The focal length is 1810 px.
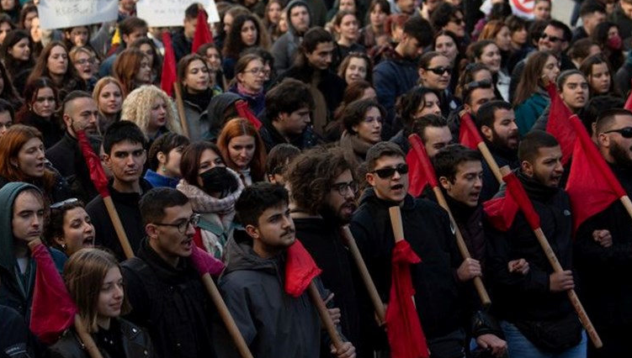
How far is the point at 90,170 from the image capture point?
8.40 metres

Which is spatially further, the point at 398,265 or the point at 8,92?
the point at 8,92

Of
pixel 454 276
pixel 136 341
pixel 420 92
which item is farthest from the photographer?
pixel 420 92

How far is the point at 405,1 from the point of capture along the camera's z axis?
54.0 ft

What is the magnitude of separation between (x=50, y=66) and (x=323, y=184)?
4928mm

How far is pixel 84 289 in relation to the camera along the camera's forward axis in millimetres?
6517

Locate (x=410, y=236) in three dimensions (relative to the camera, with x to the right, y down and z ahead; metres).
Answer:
(0.41, 0.25, 7.81)

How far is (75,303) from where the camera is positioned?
6536mm

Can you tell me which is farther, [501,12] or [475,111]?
[501,12]

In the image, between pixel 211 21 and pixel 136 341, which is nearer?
pixel 136 341

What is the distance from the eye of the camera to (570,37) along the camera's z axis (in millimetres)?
14376

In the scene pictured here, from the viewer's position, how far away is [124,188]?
331 inches

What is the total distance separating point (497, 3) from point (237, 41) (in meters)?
3.22

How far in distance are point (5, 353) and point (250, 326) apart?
1.10 m

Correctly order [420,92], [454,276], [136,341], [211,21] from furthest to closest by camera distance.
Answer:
[211,21]
[420,92]
[454,276]
[136,341]

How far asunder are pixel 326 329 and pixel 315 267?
34 cm

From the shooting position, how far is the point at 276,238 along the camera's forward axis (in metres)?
7.12

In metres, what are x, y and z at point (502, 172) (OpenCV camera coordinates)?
(0.92, -0.03, 8.93)

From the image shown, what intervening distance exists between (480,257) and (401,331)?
2.73 ft

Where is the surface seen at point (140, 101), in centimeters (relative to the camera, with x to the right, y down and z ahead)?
(-100, -44, 1030)

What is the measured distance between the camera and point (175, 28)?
16.3 m

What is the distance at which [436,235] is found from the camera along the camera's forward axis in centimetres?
786

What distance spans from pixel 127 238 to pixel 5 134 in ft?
3.57
